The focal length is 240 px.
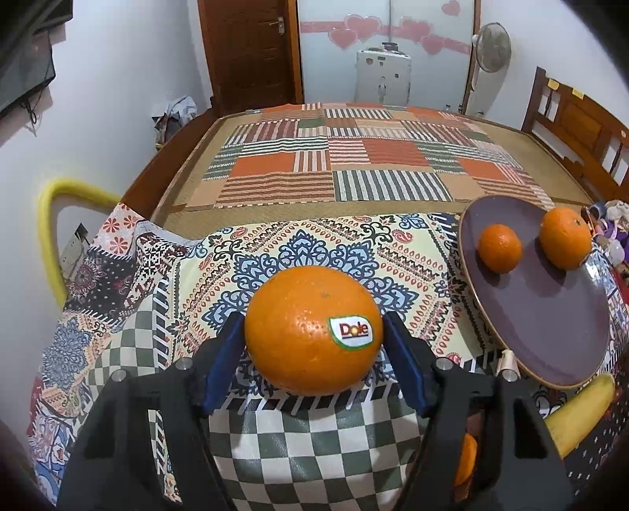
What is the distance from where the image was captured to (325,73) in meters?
1.50

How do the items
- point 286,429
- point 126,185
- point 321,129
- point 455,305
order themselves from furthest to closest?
1. point 126,185
2. point 321,129
3. point 455,305
4. point 286,429

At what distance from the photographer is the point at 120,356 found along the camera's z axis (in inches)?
4.95

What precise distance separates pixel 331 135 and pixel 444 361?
0.79 metres

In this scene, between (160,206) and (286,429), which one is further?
(160,206)

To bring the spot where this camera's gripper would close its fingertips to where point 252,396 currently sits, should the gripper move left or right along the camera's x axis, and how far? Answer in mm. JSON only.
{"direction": "left", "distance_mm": 35}

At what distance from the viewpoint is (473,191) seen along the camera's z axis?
52.9 cm

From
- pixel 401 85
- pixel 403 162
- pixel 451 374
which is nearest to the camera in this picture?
pixel 451 374

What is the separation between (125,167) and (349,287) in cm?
150.3

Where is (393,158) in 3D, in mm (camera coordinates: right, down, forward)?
(222, -269, 627)

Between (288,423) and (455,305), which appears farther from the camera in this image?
(455,305)

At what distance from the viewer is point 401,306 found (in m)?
0.15

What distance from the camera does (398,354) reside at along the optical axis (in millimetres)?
88

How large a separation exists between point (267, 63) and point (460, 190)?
89.97 inches

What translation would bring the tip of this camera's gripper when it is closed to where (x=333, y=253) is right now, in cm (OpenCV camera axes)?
(1.4, -3.5, 5.4)

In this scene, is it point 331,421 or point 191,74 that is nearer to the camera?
point 331,421

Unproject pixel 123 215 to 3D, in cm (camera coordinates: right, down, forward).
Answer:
(-41.4, -8.2, 39.6)

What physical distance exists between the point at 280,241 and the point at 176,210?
477 millimetres

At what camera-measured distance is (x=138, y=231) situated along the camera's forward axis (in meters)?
0.37

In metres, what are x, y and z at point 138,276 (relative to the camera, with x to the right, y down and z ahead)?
(-0.279, 0.037, 0.306)

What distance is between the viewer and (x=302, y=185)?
1.825 feet

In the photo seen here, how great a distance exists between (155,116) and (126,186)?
1.949 feet

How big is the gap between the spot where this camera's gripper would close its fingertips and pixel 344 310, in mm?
39

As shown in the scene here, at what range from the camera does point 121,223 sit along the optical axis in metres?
0.39

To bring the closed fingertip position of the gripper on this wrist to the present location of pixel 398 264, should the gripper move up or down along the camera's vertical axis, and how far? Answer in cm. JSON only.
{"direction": "up", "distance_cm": 2.7}

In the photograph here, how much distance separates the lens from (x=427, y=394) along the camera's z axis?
2.45 inches

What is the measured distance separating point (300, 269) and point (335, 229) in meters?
0.10
